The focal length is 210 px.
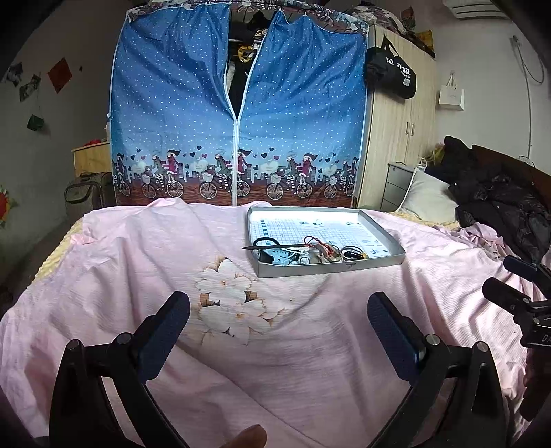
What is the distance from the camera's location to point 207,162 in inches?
40.48

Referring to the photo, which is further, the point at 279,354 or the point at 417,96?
the point at 417,96

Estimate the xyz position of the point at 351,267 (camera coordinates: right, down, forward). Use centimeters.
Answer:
(15.2, 7.2, 41.0)

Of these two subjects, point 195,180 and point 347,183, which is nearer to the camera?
point 195,180

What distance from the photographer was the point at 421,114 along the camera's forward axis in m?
1.158

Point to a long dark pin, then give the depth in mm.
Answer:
[272,247], 393 mm

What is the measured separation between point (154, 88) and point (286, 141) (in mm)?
805

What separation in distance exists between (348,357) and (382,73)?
1.380m

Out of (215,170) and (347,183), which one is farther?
(347,183)

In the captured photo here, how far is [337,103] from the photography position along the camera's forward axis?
1.000 metres

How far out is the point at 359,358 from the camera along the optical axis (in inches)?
8.46

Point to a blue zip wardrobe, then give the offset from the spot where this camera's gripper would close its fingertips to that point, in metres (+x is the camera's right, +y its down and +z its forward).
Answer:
(238, 120), offset (-0.199, -0.610, 0.840)

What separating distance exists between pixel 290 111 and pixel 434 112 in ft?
4.207

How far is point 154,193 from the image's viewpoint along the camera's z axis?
104.3 centimetres

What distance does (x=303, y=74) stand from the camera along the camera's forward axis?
0.921 metres

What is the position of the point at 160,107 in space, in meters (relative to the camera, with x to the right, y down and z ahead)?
(-0.612, -0.656, 0.846)

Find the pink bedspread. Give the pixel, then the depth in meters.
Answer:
(172, 262), 0.356 meters

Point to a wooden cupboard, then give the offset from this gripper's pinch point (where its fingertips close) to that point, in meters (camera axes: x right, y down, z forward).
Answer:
[396, 145], offset (0.854, -0.659, 1.118)

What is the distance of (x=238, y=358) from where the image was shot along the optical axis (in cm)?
21.5

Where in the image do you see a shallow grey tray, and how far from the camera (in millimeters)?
(389, 240), 499 millimeters

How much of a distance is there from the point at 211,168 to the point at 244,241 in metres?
0.733

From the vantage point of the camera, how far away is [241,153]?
3.404 ft
